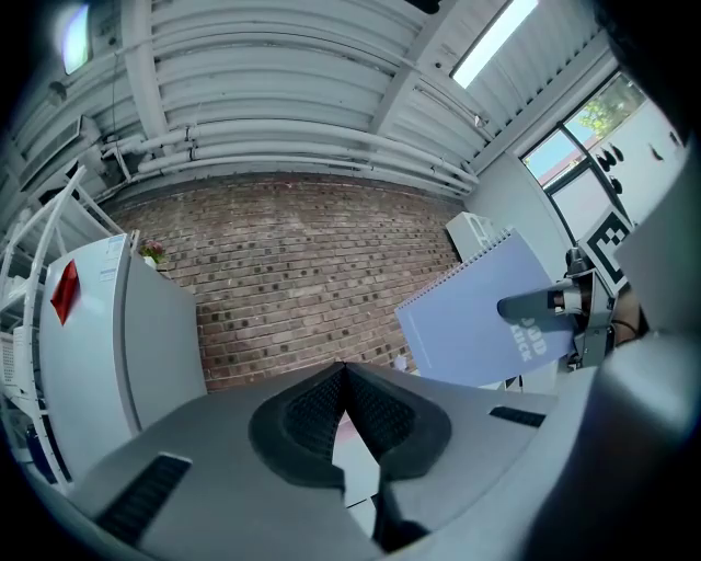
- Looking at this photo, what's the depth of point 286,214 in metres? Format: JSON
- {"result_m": 1.11}
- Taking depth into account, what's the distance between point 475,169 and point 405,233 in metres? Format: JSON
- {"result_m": 2.06}
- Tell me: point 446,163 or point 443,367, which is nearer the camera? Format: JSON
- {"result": "point 443,367"}
